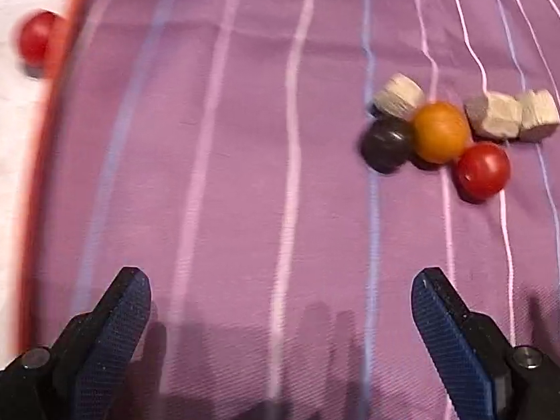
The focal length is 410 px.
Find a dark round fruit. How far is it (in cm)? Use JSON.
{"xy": [385, 148], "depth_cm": 20.0}
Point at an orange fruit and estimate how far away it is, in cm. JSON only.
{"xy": [441, 126], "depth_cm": 20.0}
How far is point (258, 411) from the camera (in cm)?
14.8
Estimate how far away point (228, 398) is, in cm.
14.9
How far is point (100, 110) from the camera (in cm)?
19.7
